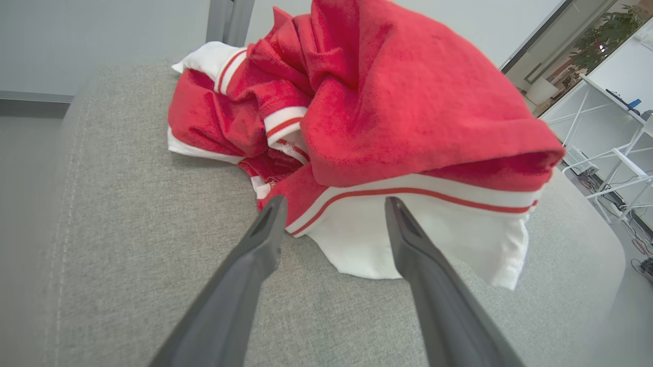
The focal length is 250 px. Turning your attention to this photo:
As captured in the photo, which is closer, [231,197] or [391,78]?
[391,78]

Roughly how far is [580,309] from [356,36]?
0.38 metres

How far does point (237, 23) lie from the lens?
0.51m

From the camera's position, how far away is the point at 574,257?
0.33 m

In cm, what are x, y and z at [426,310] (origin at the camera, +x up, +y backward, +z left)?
(-3.4, -6.7, -2.7)

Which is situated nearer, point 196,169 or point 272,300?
point 272,300

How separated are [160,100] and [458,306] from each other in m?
0.27

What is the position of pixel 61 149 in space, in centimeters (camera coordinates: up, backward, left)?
(2.8, -19.9, 22.2)

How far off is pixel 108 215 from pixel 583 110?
367.9 centimetres

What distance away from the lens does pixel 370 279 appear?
7.32 inches

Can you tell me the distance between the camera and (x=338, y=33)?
142mm

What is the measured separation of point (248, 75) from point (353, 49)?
0.07 meters

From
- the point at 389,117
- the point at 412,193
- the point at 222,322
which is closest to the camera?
the point at 222,322

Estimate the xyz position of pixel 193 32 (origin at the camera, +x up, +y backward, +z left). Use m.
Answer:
(0.302, -0.491, 0.268)

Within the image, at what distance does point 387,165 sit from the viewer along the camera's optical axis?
0.10m

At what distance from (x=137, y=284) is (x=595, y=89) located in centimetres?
366.7

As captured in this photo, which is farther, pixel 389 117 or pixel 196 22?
pixel 196 22

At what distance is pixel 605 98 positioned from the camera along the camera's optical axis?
7.492 feet

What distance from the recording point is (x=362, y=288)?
0.18m

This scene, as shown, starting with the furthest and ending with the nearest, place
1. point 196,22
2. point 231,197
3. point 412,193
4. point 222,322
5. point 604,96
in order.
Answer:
point 604,96, point 196,22, point 231,197, point 412,193, point 222,322

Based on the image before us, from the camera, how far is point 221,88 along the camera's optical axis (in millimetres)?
176

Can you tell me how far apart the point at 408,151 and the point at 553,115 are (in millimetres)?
3666

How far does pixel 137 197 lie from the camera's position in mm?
168
